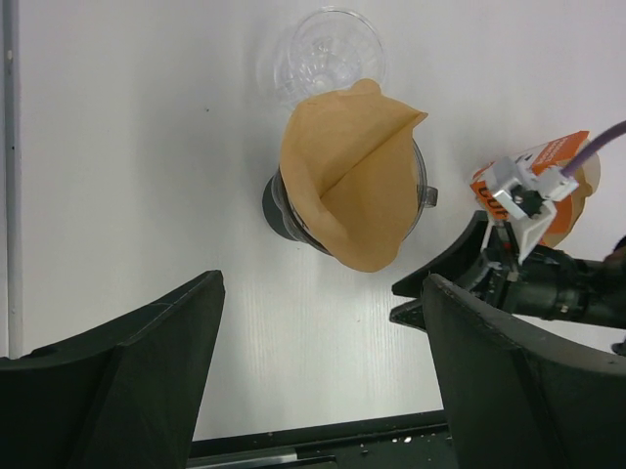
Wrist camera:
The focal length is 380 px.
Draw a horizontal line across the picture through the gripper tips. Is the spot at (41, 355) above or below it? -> below
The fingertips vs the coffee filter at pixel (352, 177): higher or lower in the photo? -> lower
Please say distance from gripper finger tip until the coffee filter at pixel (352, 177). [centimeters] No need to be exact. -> 16
